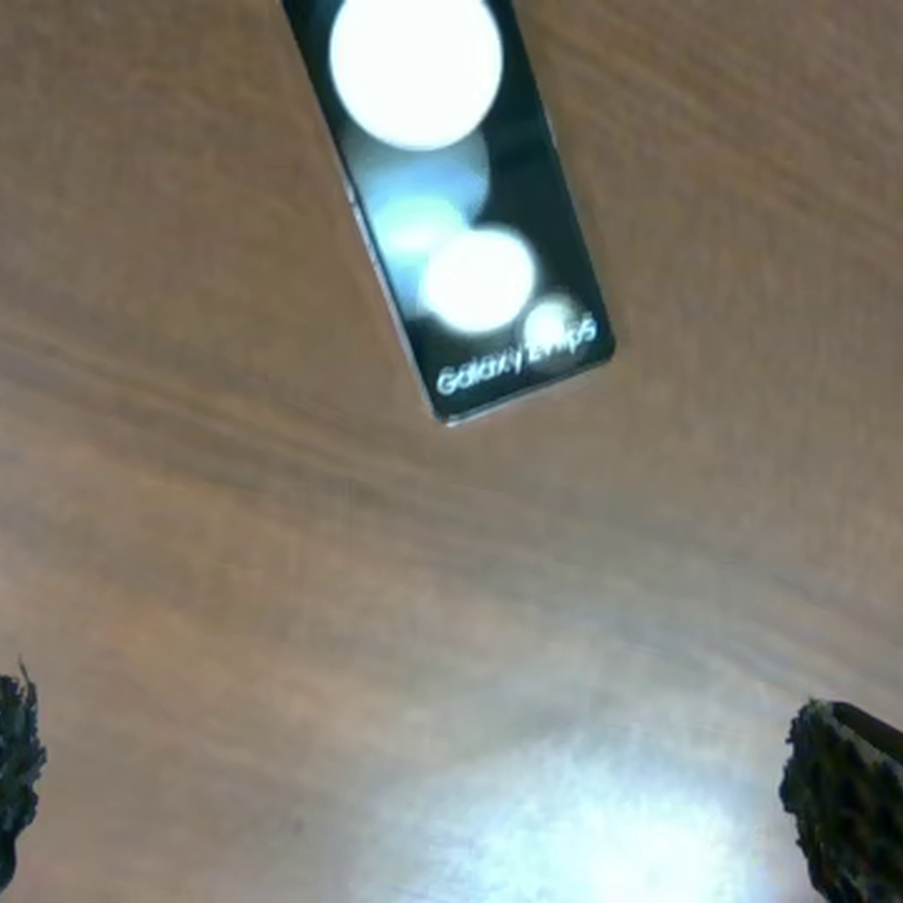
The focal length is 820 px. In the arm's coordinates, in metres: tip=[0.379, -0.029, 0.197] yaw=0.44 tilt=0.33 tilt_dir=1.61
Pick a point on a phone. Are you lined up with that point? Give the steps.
Phone: pixel (420, 73)
Spot straight below the gripper: (352, 457)
Gap right in the picture ≈ 0.023 m
Gap up in the picture ≈ 0.133 m
Picture right, in the arm's axes = (cos(yaw), sin(yaw)) = (cos(0.44), sin(0.44)) = (0.905, 0.426)
Picture up, in the arm's axes = (-sin(yaw), cos(yaw)) = (-0.426, 0.905)
Move = gap right · picture right + gap up · picture up = 0.023 · (0.905, 0.426) + 0.133 · (-0.426, 0.905) = (-0.036, 0.130) m
Goal = tip + move = (0.379, -0.029) + (-0.036, 0.130) = (0.343, 0.101) m
Distance to move = √((-0.036)² + 0.130²) = 0.135 m
Lined up (within 0.02 m)? 0.135 ≥ 0.02, so no
